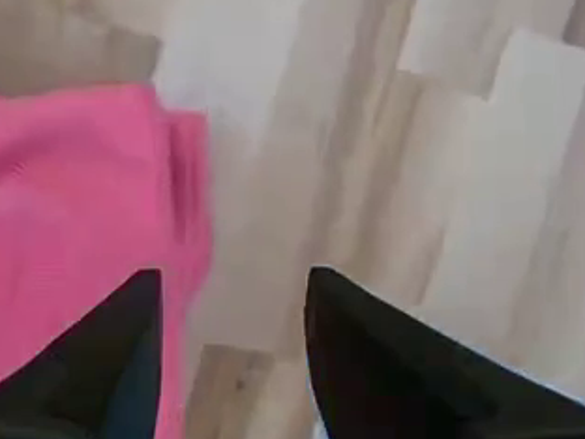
**Question:** Next: depth of the point at 291,231 minus depth of the point at 32,378.
**Answer:** 7.3 inches

**Question:** Estimate the real-world distance between the point at 42,87 and the point at 30,8.
**Answer:** 1.1 inches

**Question:** how far away is the point at 315,205 from the point at 291,231
**Answer:** 0.6 inches

**Question:** Any idea how far the point at 229,166 is from the point at 325,291?
**Answer:** 5.6 inches

**Question:** Distance of the point at 229,166 from the lens?
**Answer:** 9.2 inches

**Question:** Give me the depth of the point at 42,87.
**Answer:** 7.9 inches

**Question:** depth of the point at 30,8
**Answer:** 7.7 inches

